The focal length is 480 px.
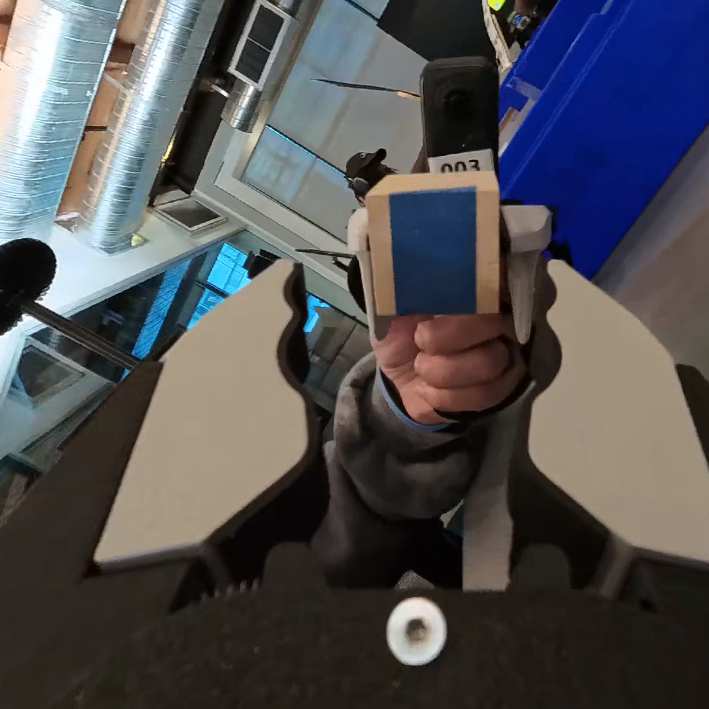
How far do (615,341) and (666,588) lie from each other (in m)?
0.047

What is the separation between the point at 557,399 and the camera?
3.12 inches

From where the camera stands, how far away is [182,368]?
9.4cm

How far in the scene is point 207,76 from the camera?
4.417 meters

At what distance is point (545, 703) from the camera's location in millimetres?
47

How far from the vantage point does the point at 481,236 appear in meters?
0.131

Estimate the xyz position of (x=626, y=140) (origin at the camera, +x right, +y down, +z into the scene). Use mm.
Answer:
(205, -161, 319)

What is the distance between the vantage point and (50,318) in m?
1.785

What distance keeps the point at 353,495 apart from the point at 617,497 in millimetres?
398

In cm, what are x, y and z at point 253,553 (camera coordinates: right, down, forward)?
(-1.3, 2.6, 7.3)

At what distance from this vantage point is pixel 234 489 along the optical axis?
7.3cm

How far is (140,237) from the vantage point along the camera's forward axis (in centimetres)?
438.4

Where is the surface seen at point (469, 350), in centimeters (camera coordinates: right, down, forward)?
(6.3, -0.4, 25.0)

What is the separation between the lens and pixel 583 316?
0.096 m
